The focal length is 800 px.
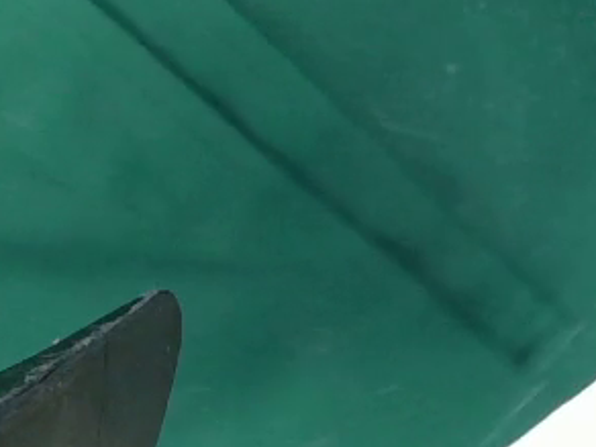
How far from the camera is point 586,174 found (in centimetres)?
21.1

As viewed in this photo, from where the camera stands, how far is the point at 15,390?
10.4 centimetres

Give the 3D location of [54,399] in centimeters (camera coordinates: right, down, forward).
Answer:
(-2.9, 2.1, 10.6)

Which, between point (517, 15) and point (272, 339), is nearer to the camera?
point (517, 15)

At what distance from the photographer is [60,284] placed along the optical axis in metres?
0.214

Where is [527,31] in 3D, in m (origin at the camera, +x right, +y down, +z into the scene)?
(0.060, -0.051, 0.201)

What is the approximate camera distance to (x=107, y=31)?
198mm

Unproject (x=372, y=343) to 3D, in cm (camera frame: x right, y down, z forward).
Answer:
(2.1, 3.3, 22.2)

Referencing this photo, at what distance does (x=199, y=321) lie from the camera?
0.716 ft

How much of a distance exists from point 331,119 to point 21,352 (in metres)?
0.098

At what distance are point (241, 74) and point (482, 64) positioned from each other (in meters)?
0.062

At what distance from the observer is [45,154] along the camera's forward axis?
0.667ft

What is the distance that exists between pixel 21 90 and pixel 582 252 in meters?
0.151

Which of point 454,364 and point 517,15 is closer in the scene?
point 517,15

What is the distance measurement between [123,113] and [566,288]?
0.128 m

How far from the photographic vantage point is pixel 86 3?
0.196 metres

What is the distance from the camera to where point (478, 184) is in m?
0.212

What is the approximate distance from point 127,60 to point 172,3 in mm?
18

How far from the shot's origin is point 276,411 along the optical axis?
0.741ft

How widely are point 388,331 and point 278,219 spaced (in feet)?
0.144
